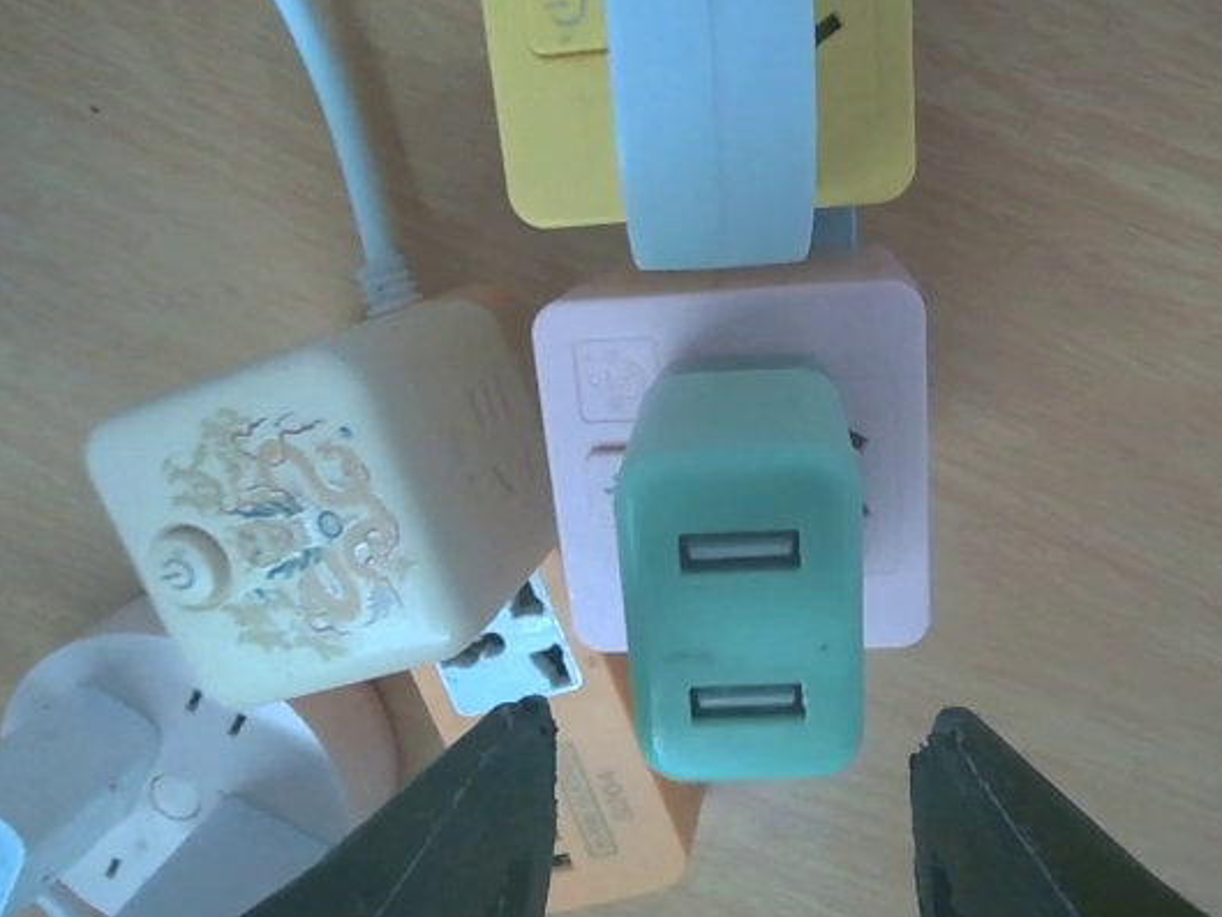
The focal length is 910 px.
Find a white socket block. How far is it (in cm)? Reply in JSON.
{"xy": [329, 509], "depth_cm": 14.3}
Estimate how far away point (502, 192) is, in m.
0.217
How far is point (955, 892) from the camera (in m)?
0.082
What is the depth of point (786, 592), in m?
0.095
